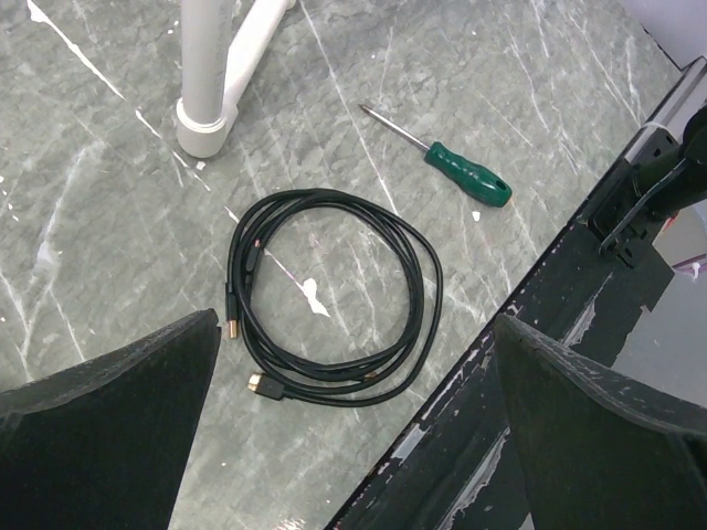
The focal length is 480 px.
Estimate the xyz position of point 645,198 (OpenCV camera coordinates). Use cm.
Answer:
(30.2, -6.9, 47.6)

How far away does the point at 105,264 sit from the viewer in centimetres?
33.1

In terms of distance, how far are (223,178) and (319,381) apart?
0.172 meters

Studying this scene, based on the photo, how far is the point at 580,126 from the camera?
525 mm

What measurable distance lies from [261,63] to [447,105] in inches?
7.17

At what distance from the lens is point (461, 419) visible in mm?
379

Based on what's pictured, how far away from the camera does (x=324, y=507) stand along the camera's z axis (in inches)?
13.00

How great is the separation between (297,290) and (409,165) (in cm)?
15.9

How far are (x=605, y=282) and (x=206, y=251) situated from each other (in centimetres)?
37.8

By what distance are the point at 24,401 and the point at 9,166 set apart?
0.318 m

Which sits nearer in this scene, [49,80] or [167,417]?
[167,417]

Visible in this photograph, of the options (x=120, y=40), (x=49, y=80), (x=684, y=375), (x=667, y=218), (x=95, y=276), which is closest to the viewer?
(x=95, y=276)

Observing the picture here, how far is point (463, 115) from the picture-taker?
472mm

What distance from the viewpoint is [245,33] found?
1.272ft

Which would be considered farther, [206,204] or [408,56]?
[408,56]

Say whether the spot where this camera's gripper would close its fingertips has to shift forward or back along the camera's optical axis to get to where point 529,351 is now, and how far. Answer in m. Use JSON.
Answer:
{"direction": "back", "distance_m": 0.034}

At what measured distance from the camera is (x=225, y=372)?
1.100 feet

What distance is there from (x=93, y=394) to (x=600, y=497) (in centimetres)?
9.0

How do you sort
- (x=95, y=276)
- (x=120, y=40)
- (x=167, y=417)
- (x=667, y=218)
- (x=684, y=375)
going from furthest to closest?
(x=667, y=218), (x=684, y=375), (x=120, y=40), (x=95, y=276), (x=167, y=417)

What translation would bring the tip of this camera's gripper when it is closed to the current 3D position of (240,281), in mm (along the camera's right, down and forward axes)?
(-79, -7, 185)

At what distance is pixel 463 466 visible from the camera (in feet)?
1.205

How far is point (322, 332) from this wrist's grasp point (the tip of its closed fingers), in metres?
0.219

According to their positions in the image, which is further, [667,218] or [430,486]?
[667,218]

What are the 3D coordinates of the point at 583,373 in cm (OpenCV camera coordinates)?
(4.7, 2.2, 9.4)

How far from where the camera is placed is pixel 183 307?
1.111 ft

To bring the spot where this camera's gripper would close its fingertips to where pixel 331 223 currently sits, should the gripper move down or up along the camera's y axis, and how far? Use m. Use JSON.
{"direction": "up", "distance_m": 0.052}

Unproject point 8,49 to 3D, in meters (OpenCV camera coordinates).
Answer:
(-0.248, -0.155, 0.351)
